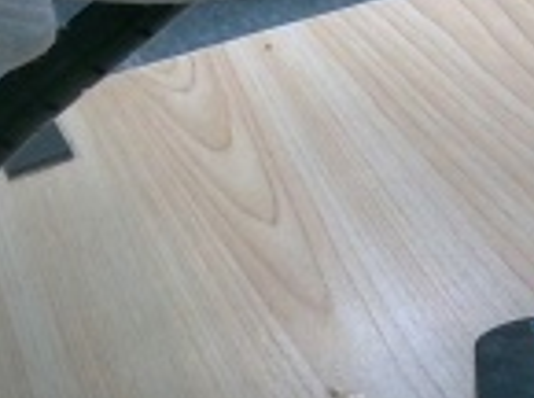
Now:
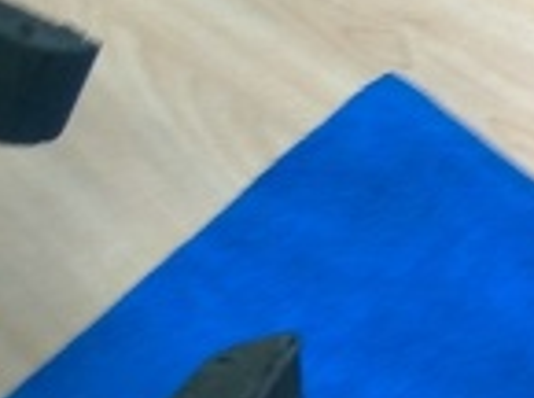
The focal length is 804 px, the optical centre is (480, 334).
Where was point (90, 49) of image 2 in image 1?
moved
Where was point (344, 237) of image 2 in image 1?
out of view
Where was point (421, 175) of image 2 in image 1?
out of view
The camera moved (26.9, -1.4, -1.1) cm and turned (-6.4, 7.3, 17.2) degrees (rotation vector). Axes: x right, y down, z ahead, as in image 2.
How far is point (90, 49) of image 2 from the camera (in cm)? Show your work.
In image 1: it moved, so can't triangulate
Depth ≈ 13.7 cm
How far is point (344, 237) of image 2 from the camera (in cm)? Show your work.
In image 1: out of view, so can't triangulate
Depth ≈ 23.5 cm
